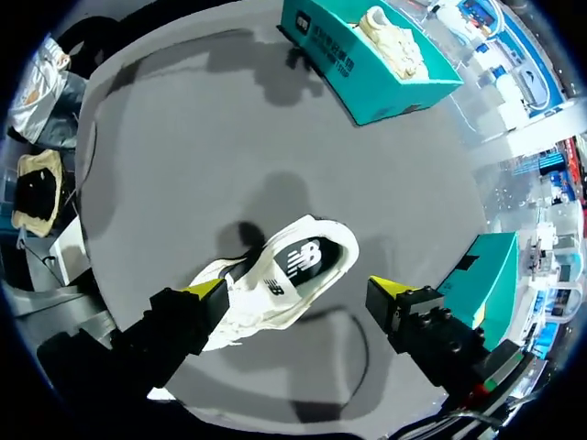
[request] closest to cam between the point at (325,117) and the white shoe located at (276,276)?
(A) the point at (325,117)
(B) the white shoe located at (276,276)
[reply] (B)
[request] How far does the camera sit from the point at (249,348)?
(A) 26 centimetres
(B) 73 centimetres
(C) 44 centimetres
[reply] (A)
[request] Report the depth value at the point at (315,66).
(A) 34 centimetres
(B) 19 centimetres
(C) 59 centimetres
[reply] (A)
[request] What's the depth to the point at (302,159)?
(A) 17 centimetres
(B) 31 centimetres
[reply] (B)
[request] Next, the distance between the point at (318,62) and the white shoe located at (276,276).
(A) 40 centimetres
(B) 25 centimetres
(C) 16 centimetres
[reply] (A)
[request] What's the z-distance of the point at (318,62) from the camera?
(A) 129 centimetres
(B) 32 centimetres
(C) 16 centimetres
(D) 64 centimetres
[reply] (B)
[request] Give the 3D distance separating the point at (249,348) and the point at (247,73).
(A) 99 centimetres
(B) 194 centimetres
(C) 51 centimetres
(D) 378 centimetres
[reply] (C)
